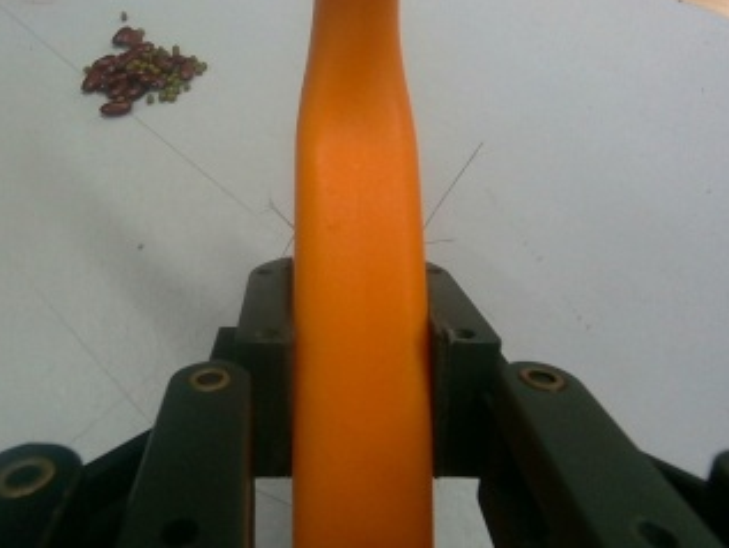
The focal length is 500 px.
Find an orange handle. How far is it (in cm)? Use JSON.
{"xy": [364, 461], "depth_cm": 7.6}
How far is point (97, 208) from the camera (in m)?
0.235
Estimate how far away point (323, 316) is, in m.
0.084
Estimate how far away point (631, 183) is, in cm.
24.2
